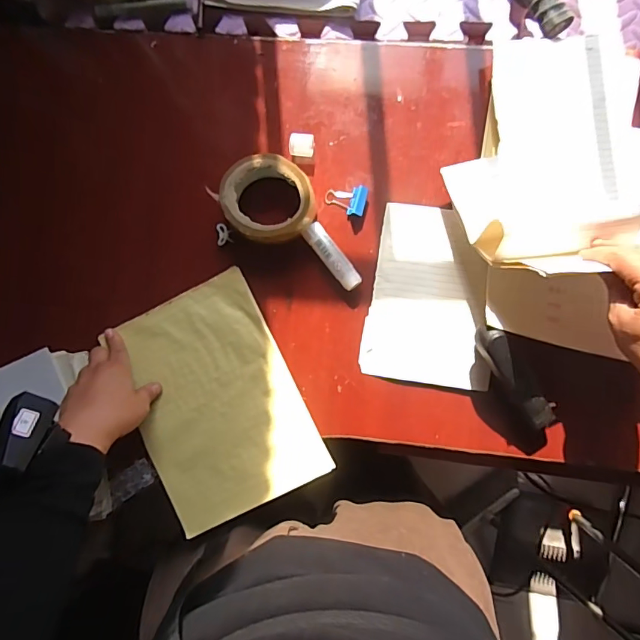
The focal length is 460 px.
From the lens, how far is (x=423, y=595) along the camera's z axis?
35.5 cm

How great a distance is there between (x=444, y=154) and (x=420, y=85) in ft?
0.285

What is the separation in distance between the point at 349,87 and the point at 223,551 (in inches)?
21.29

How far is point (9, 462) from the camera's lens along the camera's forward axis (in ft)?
1.083

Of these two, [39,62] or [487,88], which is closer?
[487,88]

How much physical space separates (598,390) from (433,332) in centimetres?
19.6

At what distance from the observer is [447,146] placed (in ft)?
1.735

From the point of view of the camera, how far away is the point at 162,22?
1.843ft

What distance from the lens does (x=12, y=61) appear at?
0.580m

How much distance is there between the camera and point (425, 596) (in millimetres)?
356

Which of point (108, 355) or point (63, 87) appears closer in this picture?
point (108, 355)

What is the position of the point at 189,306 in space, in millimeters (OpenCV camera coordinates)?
(-152, -16, 534)

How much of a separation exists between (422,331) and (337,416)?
0.137m

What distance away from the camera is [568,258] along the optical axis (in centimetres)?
43.1

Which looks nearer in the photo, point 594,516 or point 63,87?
point 63,87

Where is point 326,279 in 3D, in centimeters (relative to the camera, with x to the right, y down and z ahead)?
(0.8, -4.7, 52.8)

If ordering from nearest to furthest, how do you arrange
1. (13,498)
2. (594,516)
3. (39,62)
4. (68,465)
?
(13,498) < (68,465) < (39,62) < (594,516)

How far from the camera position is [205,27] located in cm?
56.0

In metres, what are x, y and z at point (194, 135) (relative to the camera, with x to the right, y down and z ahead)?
(-0.156, -0.229, 0.567)

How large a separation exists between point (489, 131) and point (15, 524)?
579 millimetres

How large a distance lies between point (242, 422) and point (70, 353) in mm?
219

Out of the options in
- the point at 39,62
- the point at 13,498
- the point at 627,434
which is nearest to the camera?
the point at 13,498

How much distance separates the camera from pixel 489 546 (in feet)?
3.903
